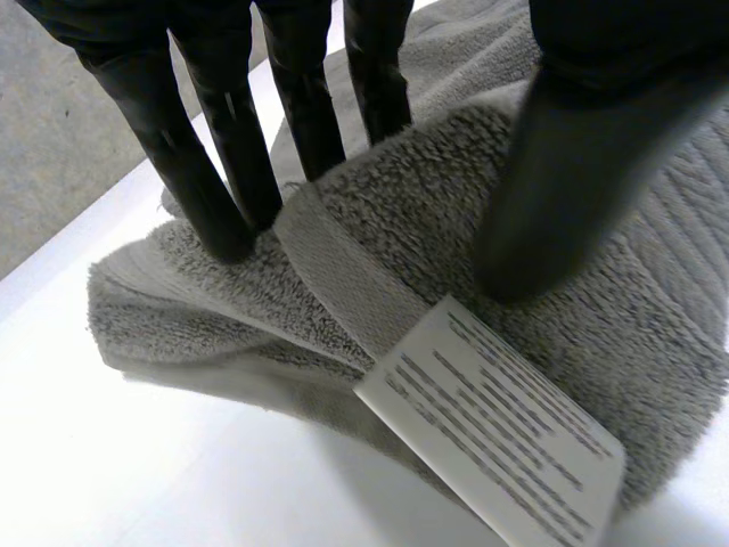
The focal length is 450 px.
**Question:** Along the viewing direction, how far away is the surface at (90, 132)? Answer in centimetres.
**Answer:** 58.9 cm from the camera.

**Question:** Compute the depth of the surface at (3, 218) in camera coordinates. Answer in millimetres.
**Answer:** Roughly 571 mm from the viewpoint.

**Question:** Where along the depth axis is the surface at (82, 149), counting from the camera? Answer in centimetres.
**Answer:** It's 59.1 cm away.

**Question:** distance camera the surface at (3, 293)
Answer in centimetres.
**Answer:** Close to 53.2 cm.

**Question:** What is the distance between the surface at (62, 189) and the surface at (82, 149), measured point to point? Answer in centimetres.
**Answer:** 6.0 cm or so.

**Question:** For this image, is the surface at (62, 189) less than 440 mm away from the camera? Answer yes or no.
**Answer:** no

